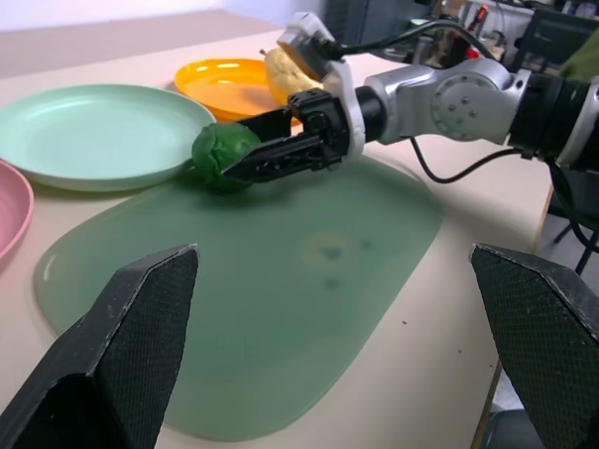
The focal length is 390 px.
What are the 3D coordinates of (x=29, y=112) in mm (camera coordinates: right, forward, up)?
(-256, 366, 106)

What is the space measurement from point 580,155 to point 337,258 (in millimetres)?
194

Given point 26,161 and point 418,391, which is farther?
point 26,161

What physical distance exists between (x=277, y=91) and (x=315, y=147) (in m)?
0.19

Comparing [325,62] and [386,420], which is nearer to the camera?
[386,420]

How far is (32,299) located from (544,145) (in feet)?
1.19

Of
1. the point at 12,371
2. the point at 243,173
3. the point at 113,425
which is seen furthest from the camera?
the point at 243,173

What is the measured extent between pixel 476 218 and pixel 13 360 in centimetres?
35.7

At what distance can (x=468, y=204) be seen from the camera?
0.38 m

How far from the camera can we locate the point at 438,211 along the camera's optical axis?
359 mm

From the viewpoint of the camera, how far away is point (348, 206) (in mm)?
343

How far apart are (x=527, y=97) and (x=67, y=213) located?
351 mm

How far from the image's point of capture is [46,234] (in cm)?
26.6

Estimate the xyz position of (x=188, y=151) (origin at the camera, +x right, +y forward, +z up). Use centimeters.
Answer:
(-10.6, 37.6, 7.1)

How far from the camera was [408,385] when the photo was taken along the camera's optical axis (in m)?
0.22

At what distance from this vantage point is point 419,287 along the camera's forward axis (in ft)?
0.91

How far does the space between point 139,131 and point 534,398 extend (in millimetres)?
399

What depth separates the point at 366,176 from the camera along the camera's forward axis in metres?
0.39

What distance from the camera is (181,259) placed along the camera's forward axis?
0.301ft

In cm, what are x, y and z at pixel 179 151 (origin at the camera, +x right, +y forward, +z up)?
(-11.4, 37.4, 7.0)

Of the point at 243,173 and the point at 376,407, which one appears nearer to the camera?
the point at 376,407

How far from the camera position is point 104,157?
0.35 m

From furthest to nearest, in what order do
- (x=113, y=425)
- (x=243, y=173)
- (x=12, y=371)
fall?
(x=243, y=173), (x=12, y=371), (x=113, y=425)
